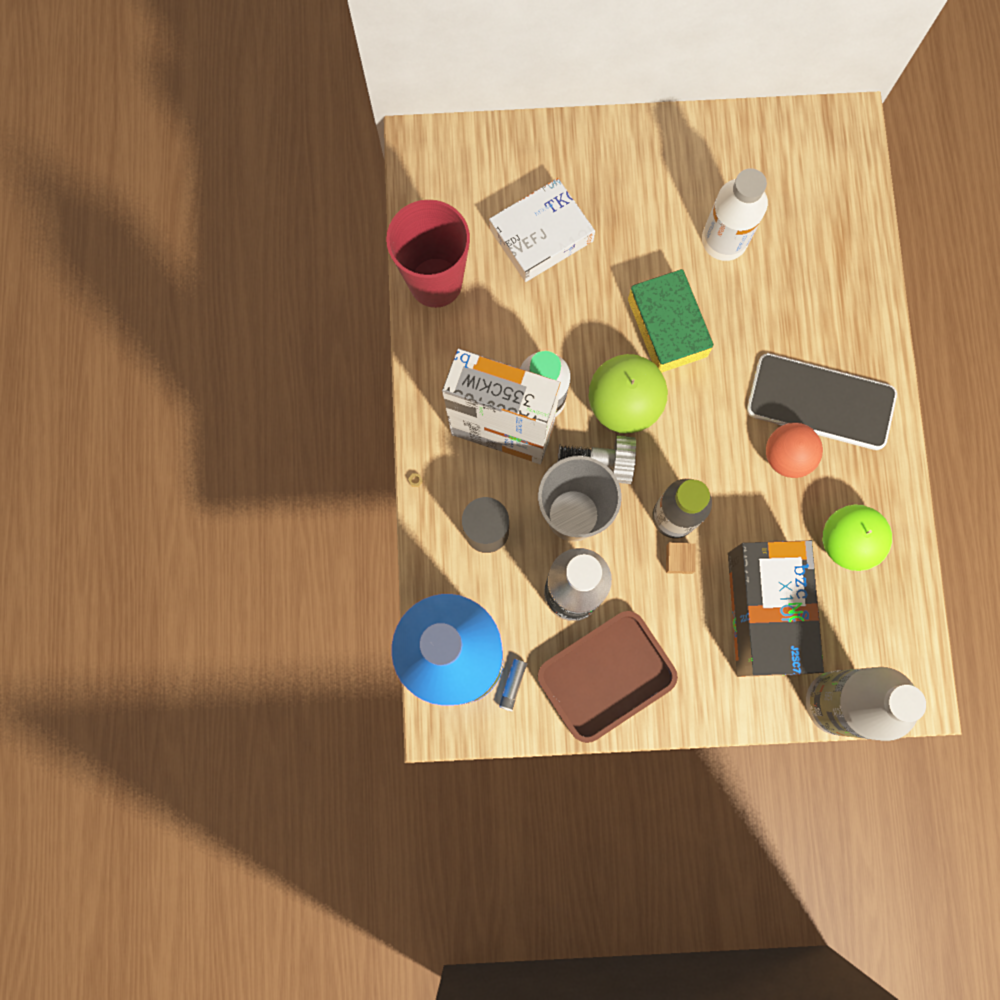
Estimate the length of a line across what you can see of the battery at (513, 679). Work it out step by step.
Actual size ≈ 5.0 cm
Opposite edges: (505, 709), (520, 660)
Apparent size = √((520 - 505)² + (709 - 660)²) = 51 px
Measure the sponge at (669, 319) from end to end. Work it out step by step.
Actual size ≈ 9.6 cm
Opposite edges: (653, 278), (687, 363)
Apparent size = √((687 - 653)² + (363 - 278)²) = 92 px
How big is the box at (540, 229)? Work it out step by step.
Actual size ≈ 9.1 cm
Opposite edges: (505, 251), (578, 207)
Apparent size = √((578 - 505)² + (251 - 207)²) = 85 px
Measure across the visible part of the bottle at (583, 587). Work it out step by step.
Actual size ≈ 5.4 cm
Opposite edges: (550, 571), (604, 598)
Apparent size = √((604 - 550)² + (598 - 571)²) = 60 px
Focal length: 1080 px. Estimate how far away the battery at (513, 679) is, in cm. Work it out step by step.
Distance = focal length · actual size / apparent size = 1080 · 5.0 / 51 = 105.9 cm
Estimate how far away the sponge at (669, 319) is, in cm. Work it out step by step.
Distance = focal length · actual size / apparent size = 1080 · 9.6 / 92 = 112.7 cm
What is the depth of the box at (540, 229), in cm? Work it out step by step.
Distance = focal length · actual size / apparent size = 1080 · 9.1 / 85 = 115.6 cm
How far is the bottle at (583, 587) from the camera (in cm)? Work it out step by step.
Distance = focal length · actual size / apparent size = 1080 · 5.4 / 60 = 97.2 cm
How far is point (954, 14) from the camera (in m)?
1.89
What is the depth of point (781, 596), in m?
1.02
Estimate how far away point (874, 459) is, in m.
1.12
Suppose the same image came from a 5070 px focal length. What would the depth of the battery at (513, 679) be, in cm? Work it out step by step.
Distance = focal length · actual size / apparent size = 5070 · 5.0 / 51 = 497.1 cm
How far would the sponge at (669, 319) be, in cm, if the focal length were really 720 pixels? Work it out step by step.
Distance = focal length · actual size / apparent size = 720 · 9.6 / 92 = 75.1 cm
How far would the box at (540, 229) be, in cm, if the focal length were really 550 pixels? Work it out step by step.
Distance = focal length · actual size / apparent size = 550 · 9.1 / 85 = 58.9 cm
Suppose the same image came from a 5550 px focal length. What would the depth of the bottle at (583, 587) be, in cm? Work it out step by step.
Distance = focal length · actual size / apparent size = 5550 · 5.4 / 60 = 499.5 cm
